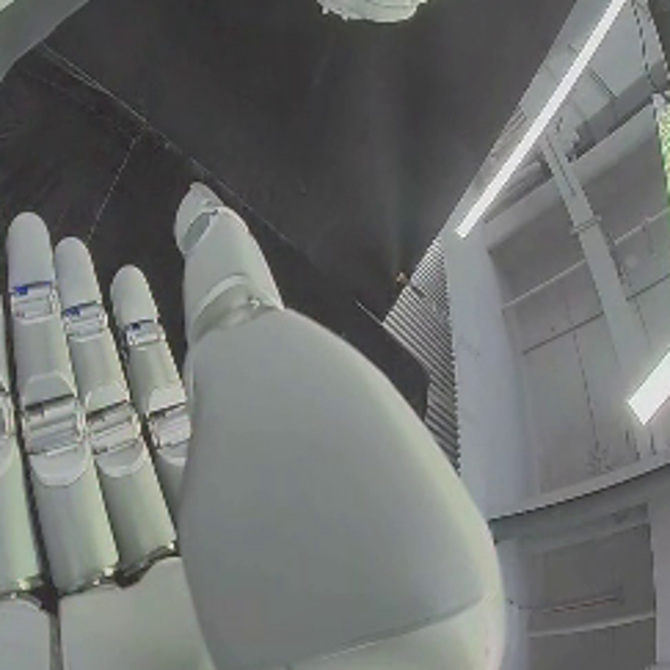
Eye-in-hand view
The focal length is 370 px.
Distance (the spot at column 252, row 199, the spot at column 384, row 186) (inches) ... 16.9
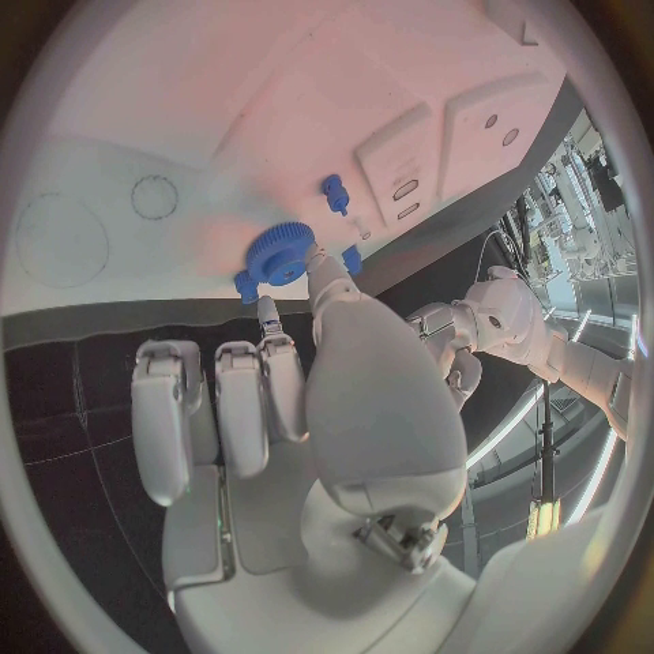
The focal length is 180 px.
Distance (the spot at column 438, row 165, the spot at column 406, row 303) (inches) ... 22.4
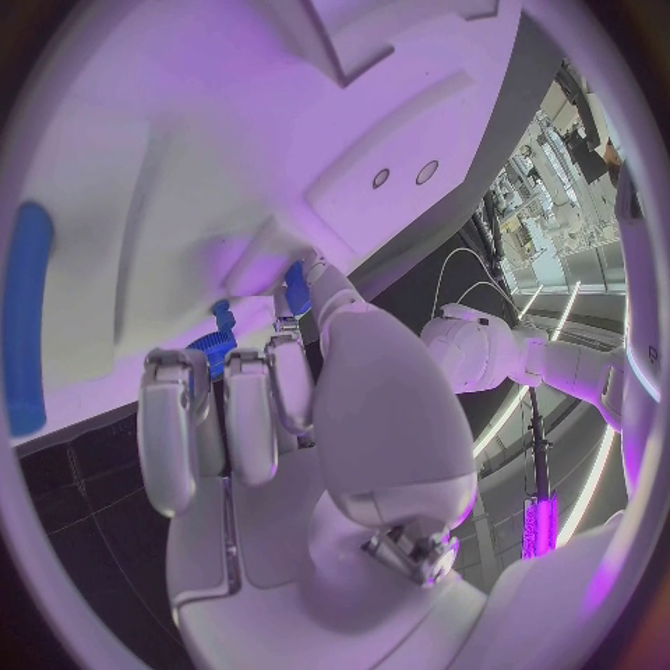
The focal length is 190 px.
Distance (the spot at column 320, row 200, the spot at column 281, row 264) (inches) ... 1.8
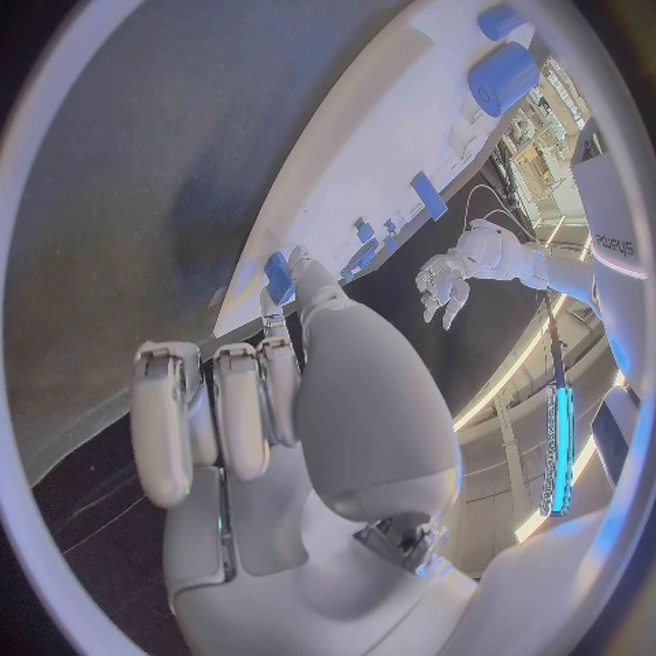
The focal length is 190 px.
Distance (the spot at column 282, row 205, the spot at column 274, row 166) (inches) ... 0.7
